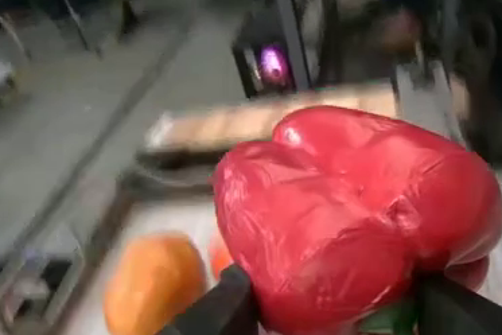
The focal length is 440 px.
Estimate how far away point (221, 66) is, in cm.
290.4
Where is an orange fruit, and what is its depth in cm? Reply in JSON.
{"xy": [156, 284], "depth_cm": 26.7}
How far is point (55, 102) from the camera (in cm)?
306.8
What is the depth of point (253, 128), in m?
0.482
